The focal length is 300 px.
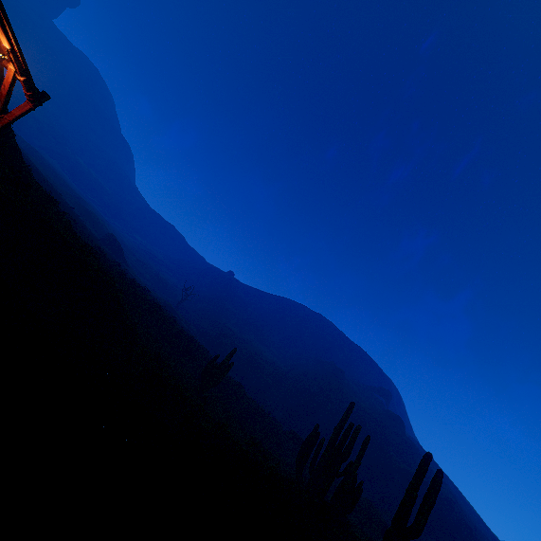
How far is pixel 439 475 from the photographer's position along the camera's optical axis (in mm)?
8940

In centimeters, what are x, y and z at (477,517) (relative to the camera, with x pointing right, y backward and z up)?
(3744, -5473, -4478)

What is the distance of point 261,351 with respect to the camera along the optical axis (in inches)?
2558

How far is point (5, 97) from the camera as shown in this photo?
31.6ft

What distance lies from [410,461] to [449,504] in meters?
7.79

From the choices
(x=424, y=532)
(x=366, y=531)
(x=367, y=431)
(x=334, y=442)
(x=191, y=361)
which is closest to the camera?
(x=334, y=442)

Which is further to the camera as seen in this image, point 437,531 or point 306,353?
point 306,353

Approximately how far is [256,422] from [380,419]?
37.7m

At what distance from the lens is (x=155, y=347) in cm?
2397

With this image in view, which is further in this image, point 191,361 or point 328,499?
point 191,361

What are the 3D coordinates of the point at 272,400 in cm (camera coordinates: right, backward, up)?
(20, -4837, -2085)

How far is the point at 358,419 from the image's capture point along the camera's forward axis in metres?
51.8

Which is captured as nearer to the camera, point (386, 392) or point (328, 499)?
point (328, 499)

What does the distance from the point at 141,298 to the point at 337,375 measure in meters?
50.1

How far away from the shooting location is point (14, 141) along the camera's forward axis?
49.7 ft

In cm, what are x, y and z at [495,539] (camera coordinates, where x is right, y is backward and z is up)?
(3808, -5141, -4578)

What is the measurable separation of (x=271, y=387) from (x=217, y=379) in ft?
111

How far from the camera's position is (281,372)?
59.5m

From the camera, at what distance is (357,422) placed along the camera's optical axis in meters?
50.9

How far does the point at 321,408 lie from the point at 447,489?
22.2 meters

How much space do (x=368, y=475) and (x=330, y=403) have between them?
43.5ft

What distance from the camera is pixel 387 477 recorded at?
4084 centimetres

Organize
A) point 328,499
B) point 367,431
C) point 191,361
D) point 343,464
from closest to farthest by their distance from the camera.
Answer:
1. point 328,499
2. point 191,361
3. point 343,464
4. point 367,431
